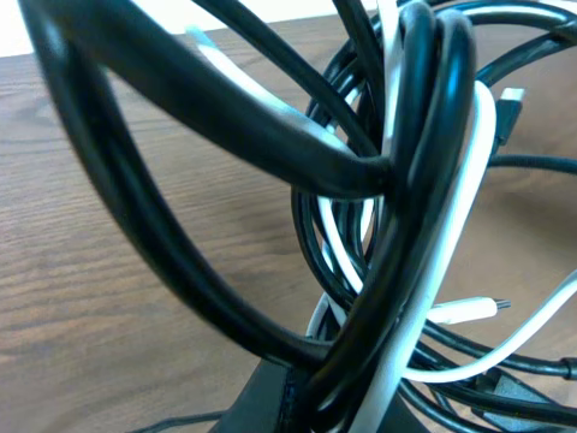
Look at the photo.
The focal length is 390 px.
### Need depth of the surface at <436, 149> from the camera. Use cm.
Estimated at 5.7 cm.

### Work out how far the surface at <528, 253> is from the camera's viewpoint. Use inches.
14.7 in, roughly.

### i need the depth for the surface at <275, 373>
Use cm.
7.2 cm or so.

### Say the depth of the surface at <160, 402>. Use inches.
Around 11.7 in.

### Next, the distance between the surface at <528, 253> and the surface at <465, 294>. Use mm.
The distance is about 89 mm.

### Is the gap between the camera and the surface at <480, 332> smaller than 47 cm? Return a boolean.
true

